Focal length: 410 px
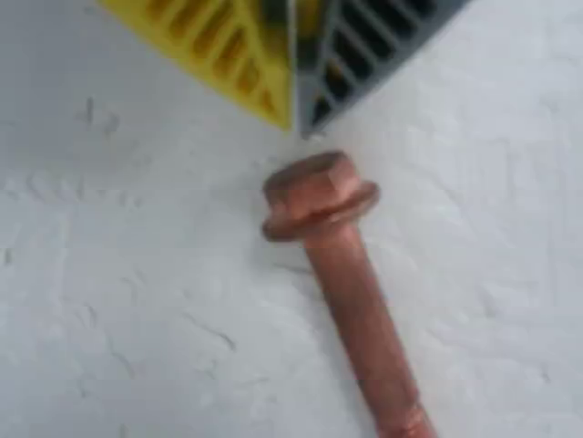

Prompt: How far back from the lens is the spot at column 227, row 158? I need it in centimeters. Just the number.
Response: 13.5

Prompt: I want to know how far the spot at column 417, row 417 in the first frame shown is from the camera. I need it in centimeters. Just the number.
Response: 13.5

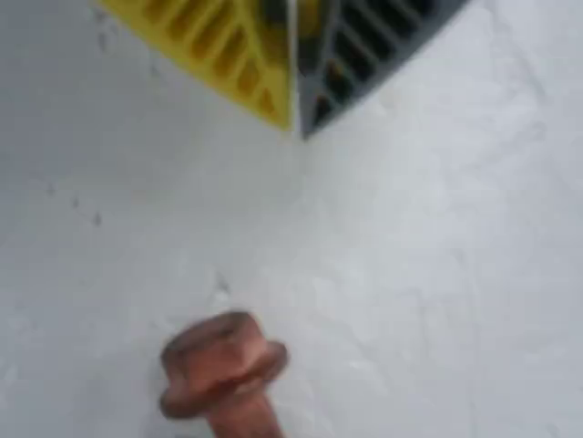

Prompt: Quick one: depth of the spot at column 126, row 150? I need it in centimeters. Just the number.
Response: 15.5

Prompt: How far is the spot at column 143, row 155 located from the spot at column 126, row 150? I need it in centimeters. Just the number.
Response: 0.7

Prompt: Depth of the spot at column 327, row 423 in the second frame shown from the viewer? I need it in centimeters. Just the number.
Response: 14.2

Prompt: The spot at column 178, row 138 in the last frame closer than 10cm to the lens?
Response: No

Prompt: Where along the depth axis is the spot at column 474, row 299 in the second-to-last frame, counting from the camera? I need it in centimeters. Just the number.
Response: 13.8

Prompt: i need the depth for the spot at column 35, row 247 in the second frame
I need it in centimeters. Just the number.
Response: 15.4

